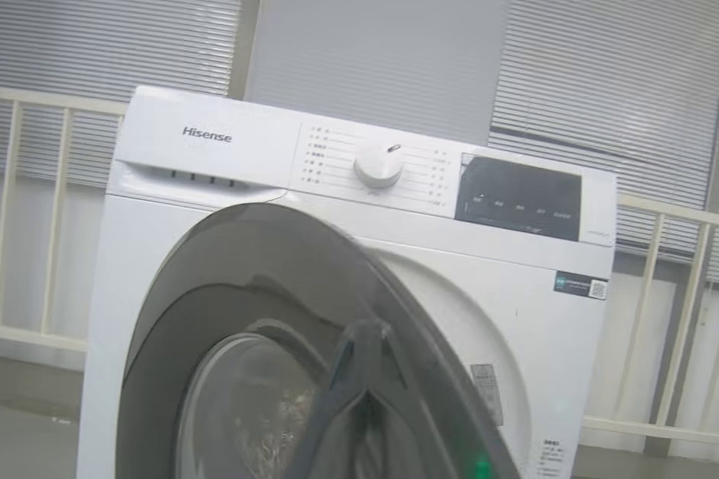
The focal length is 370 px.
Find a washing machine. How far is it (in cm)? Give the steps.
Location: (417, 240)
Opposite edges: (90, 313), (588, 384)
Span in pixels = √((588 - 90)² + (384 - 313)²) = 503 px
Real span ≈ 58.5 cm
Depth = focal length · real span / span in pixels = 370 · 58.5 / 503 = 43.0 cm
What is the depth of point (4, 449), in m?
0.90
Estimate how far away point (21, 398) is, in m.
1.00
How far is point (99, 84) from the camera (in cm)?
103.6
